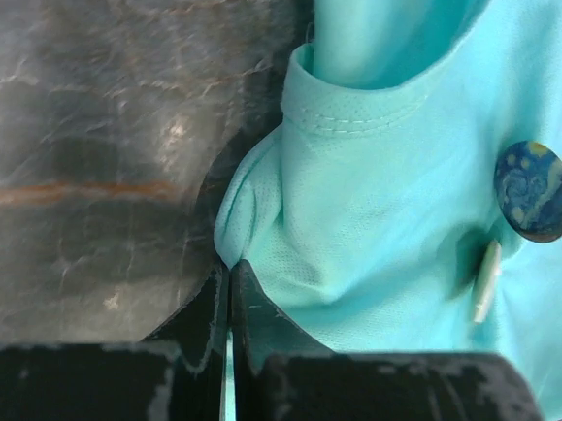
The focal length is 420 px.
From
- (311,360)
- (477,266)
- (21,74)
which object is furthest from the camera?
(477,266)

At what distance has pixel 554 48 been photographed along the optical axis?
0.590 feet

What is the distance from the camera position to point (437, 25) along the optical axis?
0.145 m

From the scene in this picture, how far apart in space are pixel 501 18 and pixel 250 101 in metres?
0.103

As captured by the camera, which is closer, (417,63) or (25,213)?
(25,213)

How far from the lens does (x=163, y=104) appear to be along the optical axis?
12.1 cm

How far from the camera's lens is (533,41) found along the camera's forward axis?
0.577ft

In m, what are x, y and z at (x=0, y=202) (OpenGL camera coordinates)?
(-0.078, 0.002, -0.108)

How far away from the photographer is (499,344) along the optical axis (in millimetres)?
248

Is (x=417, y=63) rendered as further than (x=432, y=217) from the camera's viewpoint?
No

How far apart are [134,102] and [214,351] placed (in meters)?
0.077

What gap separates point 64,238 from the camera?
12.1 centimetres

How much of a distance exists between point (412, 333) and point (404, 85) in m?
0.125

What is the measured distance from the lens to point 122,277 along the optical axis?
0.135 meters

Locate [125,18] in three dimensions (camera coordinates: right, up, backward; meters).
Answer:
(-0.041, 0.051, -0.108)

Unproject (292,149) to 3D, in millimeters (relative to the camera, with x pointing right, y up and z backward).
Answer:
(3, 19, -136)

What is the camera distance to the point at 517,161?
0.626 feet

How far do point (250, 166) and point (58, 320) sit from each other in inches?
3.18

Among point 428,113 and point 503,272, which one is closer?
point 428,113

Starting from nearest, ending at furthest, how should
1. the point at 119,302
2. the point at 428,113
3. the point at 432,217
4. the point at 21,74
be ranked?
1. the point at 21,74
2. the point at 119,302
3. the point at 428,113
4. the point at 432,217

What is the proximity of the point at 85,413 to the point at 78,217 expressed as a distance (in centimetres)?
10.4

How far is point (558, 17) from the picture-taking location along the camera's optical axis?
0.570 ft

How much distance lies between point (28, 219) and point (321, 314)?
0.380ft
